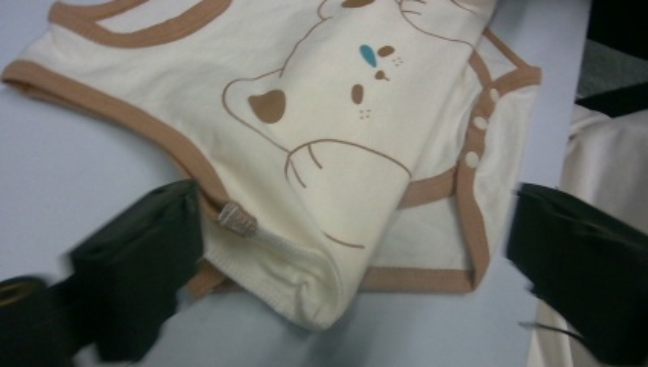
<question>Which has more distance from the camera: the spot at (90, 31) or the spot at (262, 222)?</question>
<answer>the spot at (90, 31)</answer>
<question>Compared with the spot at (413, 32), is the spot at (369, 191) closer to the camera?</question>
<answer>yes</answer>
<question>I want to know how far the spot at (332, 199) is from the spot at (90, 31). A rough figure will do.</question>
<answer>17 centimeters</answer>
<question>Depth to the spot at (554, 335), please. A rough figure will do.</question>
<answer>17 centimeters</answer>
<question>Does the spot at (332, 199) lie farther from the camera than the spot at (135, 54)?</question>
<answer>no</answer>
<question>Any idea how far the spot at (554, 335) is from the spot at (135, 54)? A rough figure will do.</question>
<answer>27 centimeters</answer>
<question>How long would a straight line from the spot at (369, 191) to the spot at (262, 222) be? A rough figure will do.</question>
<answer>5 centimeters</answer>
